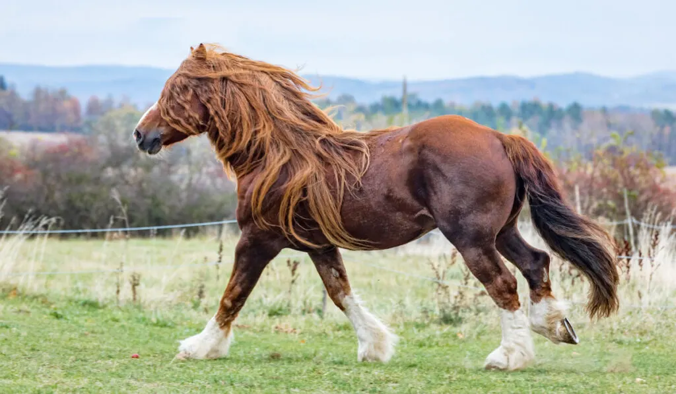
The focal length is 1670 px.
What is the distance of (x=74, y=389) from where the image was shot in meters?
10.2

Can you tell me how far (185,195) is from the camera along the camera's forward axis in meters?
43.5

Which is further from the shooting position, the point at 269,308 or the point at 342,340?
the point at 269,308

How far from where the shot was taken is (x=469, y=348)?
15.6 metres

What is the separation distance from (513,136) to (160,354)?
11.5 ft

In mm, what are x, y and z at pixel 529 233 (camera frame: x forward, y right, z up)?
(23766, 2726, -527)

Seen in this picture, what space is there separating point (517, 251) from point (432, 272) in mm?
13805

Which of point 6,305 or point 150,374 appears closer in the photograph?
point 150,374

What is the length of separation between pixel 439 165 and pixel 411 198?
429mm

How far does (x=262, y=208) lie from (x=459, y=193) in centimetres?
172

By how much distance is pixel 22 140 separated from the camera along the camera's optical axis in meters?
47.8

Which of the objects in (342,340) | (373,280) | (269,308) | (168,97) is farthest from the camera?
(373,280)

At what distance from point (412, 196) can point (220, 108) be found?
200 centimetres

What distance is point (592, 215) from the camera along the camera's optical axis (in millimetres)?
31328

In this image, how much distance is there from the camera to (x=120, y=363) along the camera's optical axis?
40.7 feet

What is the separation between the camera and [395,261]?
32.3 metres

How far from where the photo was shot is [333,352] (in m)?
14.7

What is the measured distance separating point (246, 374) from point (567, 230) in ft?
8.58

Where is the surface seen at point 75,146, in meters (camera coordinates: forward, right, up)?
(43.56, -6.86, 1.33)

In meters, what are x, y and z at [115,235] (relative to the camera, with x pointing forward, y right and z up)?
(21.00, -2.80, -0.49)

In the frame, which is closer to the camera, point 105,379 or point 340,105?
point 105,379

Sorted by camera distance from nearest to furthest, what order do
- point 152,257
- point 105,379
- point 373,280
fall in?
point 105,379, point 373,280, point 152,257

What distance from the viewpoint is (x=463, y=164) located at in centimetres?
1180
